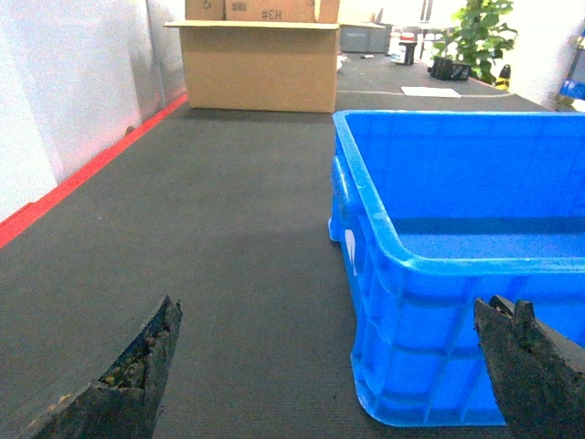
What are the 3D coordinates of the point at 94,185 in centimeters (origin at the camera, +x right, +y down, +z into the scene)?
(-38.2, -8.0, 68.2)

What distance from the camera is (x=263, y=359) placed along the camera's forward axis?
0.346m

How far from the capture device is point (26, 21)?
60.5cm

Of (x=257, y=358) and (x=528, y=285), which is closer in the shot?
(x=528, y=285)

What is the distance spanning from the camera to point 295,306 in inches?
15.95

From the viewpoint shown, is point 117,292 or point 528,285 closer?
point 528,285

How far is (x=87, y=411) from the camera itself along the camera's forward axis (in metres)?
0.066

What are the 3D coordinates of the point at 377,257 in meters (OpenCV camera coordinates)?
(0.047, 0.018, 0.230)

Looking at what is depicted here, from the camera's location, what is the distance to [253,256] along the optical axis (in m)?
0.486

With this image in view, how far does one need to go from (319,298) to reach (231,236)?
0.575 feet

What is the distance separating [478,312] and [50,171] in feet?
2.516

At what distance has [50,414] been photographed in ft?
0.203

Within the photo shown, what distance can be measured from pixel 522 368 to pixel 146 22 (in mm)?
1213

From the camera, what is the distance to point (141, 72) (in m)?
1.004

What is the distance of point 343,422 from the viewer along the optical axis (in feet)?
0.975

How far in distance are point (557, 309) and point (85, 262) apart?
0.500m

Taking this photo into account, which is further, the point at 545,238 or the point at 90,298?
the point at 545,238
